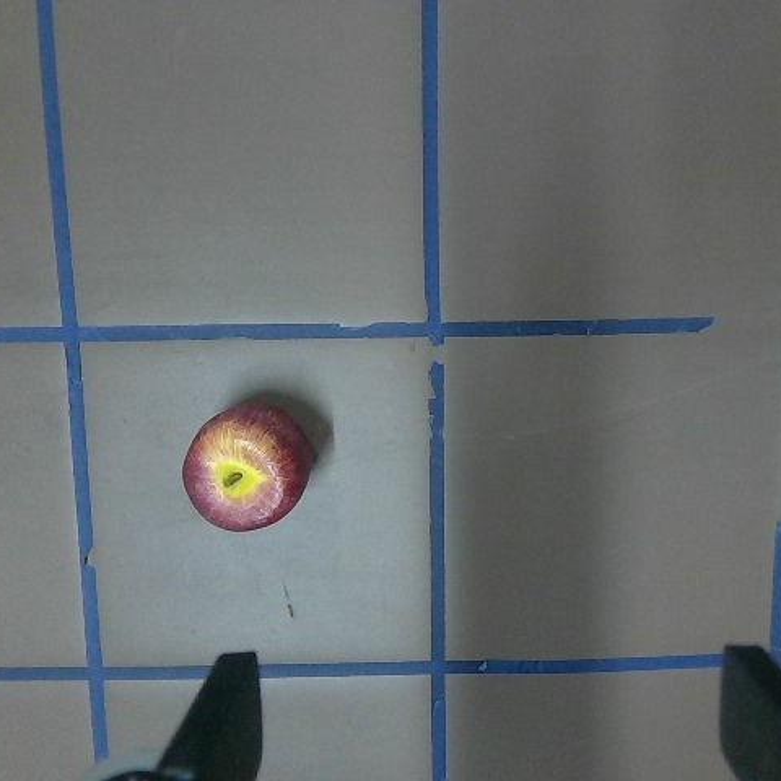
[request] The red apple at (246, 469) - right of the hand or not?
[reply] nope
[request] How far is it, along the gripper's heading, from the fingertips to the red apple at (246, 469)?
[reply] To be level with the red apple at (246, 469), the gripper must still advance 28.2cm.
